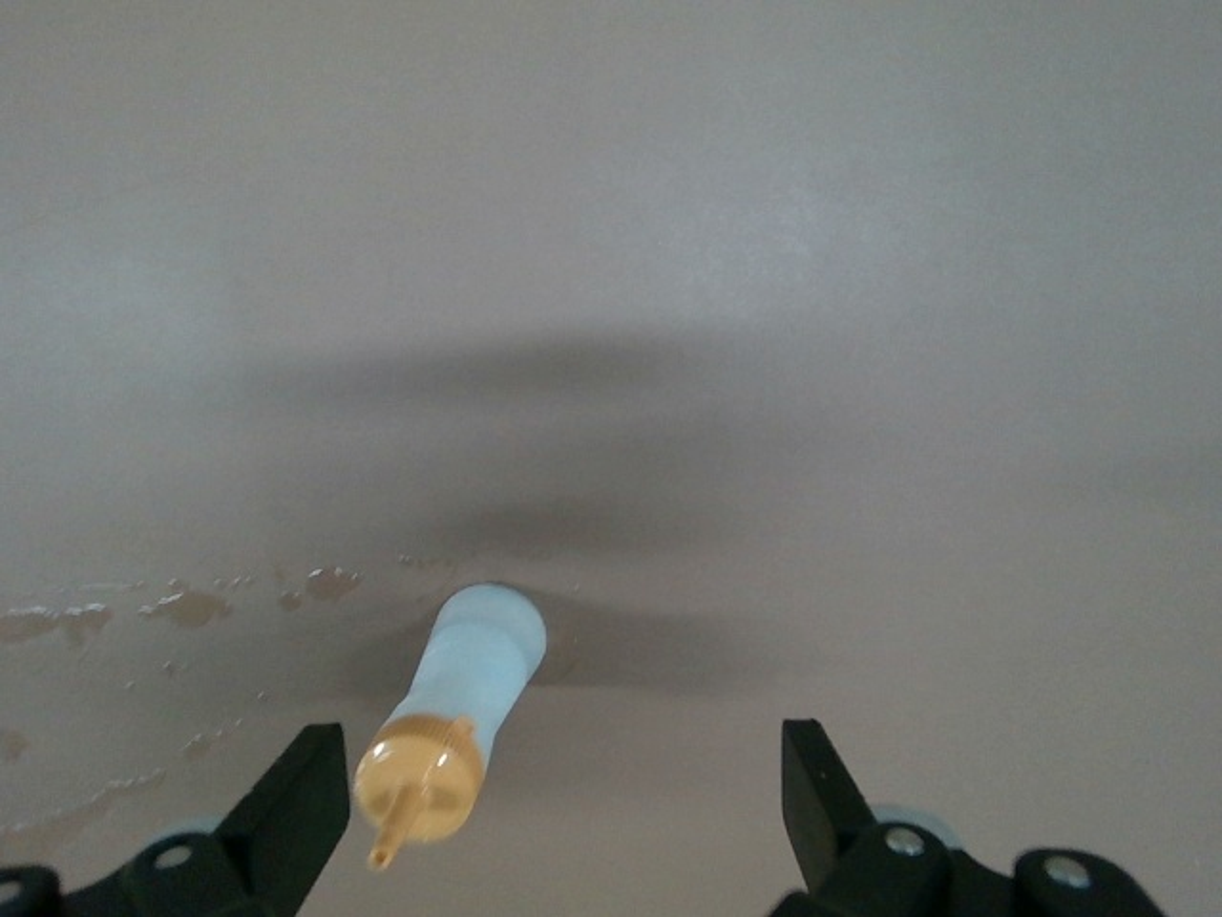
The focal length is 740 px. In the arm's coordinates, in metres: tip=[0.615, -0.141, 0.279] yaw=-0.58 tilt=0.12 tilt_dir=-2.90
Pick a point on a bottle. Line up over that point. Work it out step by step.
Bottle: at (459, 709)
Where the gripper would land: (631, 463)
Offset right in the image ≈ -0.069 m
Offset up in the image ≈ -0.080 m
Image right, in the arm's axes = (cos(yaw), sin(yaw)) = (cos(-0.58), sin(-0.58)) = (0.836, -0.548)
Image up, in the arm's axes = (-sin(yaw), cos(yaw)) = (0.548, 0.836)
Move = offset right × image right + offset up × image up = -0.069 × (0.836, -0.548) + (-0.080) × (0.548, 0.836) = (-0.102, -0.029) m
New position = tip + move = (0.615, -0.141) + (-0.102, -0.029) = (0.513, -0.170) m
Length of the move = √((-0.102)² + (-0.029)²) = 0.106 m
Lined up to begin with (within 0.02 m)? 0.106 ≥ 0.02, so no
